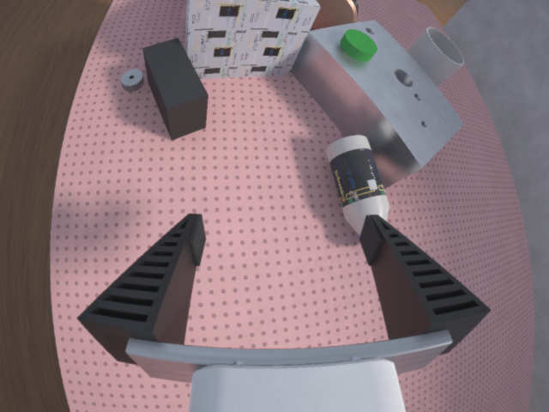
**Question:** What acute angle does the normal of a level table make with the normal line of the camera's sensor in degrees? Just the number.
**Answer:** 22

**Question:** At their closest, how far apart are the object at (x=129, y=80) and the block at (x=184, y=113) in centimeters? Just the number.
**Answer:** 0.5

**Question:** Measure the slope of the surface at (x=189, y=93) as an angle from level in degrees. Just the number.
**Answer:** 0

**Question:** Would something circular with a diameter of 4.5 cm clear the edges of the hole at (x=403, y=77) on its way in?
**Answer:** No.

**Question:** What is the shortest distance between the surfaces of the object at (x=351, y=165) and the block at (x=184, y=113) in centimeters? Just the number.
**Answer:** 12.8

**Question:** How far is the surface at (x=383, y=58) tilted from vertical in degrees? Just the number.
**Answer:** 90

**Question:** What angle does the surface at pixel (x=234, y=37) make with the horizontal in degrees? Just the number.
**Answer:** 90

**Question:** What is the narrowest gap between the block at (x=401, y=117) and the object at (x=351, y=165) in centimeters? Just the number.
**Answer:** 0.5

